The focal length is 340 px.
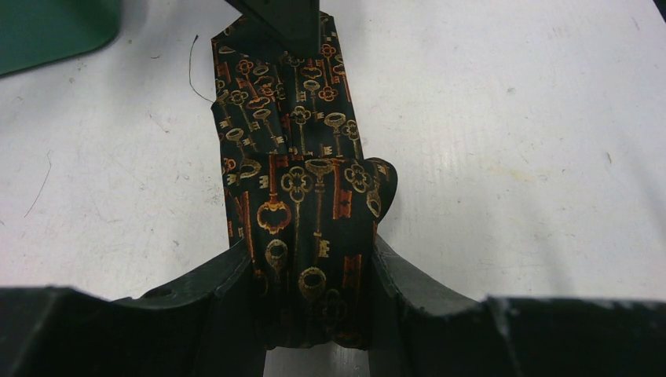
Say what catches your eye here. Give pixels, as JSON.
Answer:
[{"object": "key-patterned tie", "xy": [290, 134]}]

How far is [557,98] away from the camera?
17.9 centimetres

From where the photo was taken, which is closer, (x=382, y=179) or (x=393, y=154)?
(x=382, y=179)

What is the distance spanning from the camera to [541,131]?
0.565ft

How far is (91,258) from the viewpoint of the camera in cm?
16.9

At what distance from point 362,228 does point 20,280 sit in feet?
0.59

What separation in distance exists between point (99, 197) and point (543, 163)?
23.2cm

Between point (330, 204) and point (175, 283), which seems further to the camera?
point (330, 204)

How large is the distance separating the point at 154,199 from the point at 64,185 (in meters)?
0.06

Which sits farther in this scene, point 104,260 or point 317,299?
point 104,260

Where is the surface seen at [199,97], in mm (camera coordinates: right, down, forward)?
(-80, -58, 206)

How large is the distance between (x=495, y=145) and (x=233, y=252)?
0.453 ft

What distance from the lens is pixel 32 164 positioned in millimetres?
199

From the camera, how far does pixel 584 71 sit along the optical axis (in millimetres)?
185

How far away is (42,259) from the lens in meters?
0.17

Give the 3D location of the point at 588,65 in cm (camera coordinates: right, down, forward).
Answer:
(14.3, -7.1, 18.6)

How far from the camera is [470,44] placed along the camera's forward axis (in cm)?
20.2

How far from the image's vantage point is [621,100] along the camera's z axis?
0.17 meters
